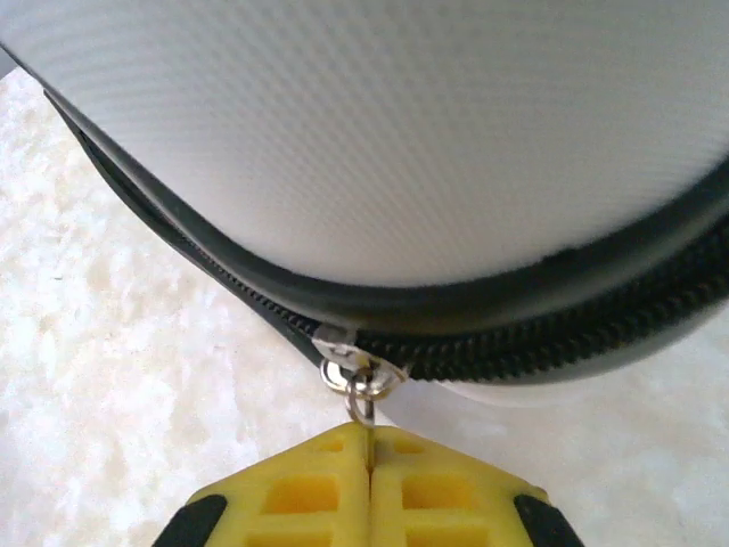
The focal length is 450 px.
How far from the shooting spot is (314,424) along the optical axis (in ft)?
0.565

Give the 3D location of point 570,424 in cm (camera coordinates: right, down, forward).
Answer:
(6.7, 4.8, 14.5)

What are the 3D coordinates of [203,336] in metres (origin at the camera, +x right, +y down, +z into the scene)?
(-0.075, 0.027, 0.209)

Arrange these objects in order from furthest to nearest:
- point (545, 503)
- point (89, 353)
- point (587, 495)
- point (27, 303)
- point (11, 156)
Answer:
point (11, 156)
point (27, 303)
point (89, 353)
point (587, 495)
point (545, 503)

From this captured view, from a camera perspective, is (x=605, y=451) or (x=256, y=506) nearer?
(x=256, y=506)

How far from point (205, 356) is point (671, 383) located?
18.1 centimetres

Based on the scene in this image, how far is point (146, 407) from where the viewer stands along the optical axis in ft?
0.659

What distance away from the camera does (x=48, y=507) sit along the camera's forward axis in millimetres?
193

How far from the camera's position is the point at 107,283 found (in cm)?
24.7

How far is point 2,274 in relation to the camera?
0.282m

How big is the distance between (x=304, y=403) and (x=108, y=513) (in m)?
0.094

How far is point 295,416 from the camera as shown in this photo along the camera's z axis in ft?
0.578

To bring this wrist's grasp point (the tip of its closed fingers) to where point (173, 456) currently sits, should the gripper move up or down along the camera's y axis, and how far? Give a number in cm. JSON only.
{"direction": "down", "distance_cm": 3.9}

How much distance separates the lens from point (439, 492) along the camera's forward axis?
72 millimetres

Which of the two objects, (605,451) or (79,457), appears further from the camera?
(79,457)

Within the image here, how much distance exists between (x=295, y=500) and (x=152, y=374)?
0.530 ft

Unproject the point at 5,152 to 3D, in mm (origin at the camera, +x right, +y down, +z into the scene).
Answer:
(-290, -102, 358)

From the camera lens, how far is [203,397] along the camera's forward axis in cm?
19.4

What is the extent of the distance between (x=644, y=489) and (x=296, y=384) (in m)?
0.123

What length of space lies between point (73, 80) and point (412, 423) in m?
0.142

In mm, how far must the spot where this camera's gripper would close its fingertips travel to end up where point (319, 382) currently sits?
89

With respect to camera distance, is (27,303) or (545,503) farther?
(27,303)

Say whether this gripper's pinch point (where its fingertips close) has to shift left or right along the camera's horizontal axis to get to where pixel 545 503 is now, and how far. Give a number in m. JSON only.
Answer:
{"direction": "right", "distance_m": 0.025}

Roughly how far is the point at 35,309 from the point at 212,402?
14.5cm

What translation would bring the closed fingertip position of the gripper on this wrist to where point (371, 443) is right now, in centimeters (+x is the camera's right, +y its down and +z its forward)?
(0.1, -0.6, -1.3)

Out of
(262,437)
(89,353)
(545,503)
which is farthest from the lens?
(89,353)

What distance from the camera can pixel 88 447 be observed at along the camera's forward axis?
0.201 m
